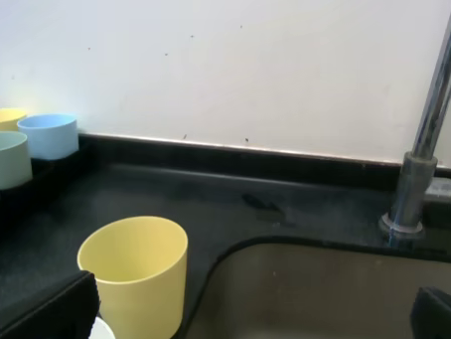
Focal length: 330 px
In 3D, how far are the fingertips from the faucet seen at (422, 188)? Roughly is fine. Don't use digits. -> Three hundred forty-nine millimetres.
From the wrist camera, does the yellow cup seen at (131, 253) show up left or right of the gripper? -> Left.
